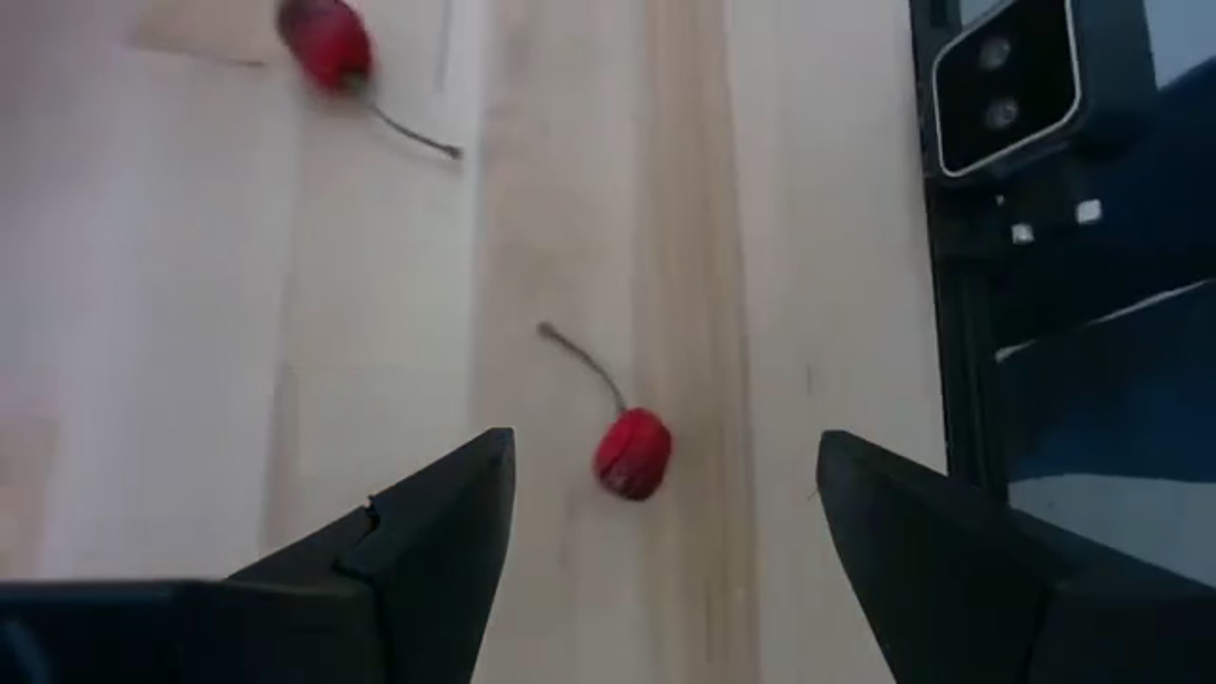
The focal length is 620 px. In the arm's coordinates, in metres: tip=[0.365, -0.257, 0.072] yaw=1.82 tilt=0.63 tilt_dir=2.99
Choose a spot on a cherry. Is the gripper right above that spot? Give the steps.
Cherry: at (631, 453)
Going straight down, the gripper lands at: (608, 465)
Gap right in the picture ≈ 0.005 m
Gap up in the picture ≈ 0.003 m
Picture right, in the arm's axes = (cos(yaw), sin(yaw)) = (cos(1.82), sin(1.82)) = (-0.247, 0.969)
Picture up, in the arm's axes = (-sin(yaw), cos(yaw)) = (-0.969, -0.247)
Move = gap right × picture right + gap up × picture up = 0.005 × (-0.247, 0.969) + 0.003 × (-0.969, -0.247) = (-0.004, 0.004) m
Goal = tip + move = (0.365, -0.257) + (-0.004, 0.004) = (0.361, -0.253) m
Length of the move = √((-0.004)² + 0.004²) = 0.006 m
Lined up (within 0.02 m)? 0.006 < 0.02, so yes
